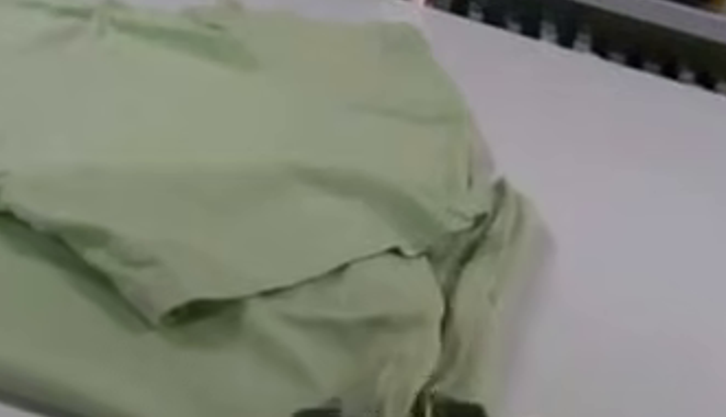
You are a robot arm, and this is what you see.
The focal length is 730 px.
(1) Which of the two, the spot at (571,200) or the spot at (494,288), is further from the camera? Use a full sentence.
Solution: Out of the spot at (571,200) and the spot at (494,288), the one further from the camera is the spot at (571,200).
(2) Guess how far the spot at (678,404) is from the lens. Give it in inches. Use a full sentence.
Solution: From where the picture was taken, the spot at (678,404) is about 12 inches away.
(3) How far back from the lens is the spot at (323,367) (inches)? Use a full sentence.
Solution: The range from the camera to the spot at (323,367) is 11 inches.
